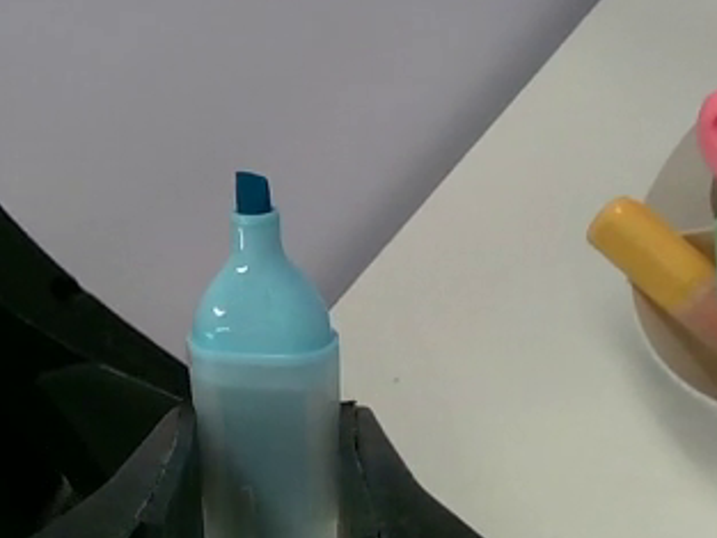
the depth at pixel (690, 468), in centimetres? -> 38.3 cm
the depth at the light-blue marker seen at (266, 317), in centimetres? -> 13.2 cm
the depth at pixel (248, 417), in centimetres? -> 13.5 cm
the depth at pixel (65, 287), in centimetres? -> 18.8 cm
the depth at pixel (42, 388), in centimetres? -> 18.3 cm
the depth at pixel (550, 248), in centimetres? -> 50.3 cm
